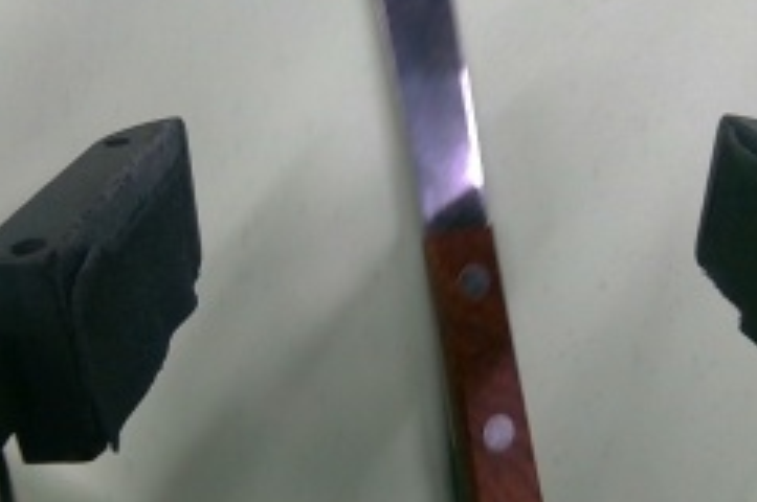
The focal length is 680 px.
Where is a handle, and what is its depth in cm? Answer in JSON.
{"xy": [491, 428], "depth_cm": 12.5}
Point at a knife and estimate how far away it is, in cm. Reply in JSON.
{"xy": [501, 497], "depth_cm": 12.4}
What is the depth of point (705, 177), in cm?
14.6
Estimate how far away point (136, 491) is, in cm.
11.7
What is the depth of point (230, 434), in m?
0.121
